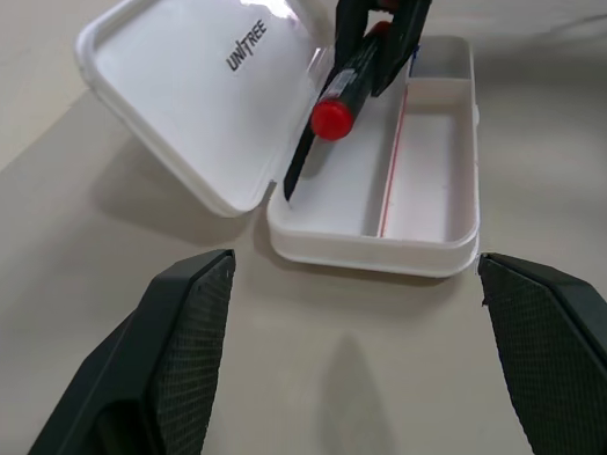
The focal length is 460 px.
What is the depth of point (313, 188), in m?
0.225
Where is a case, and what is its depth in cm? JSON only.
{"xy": [210, 61], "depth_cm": 20.0}
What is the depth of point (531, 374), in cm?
7.9
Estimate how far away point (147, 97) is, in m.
0.164
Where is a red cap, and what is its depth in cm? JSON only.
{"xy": [331, 120], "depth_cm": 20.4}
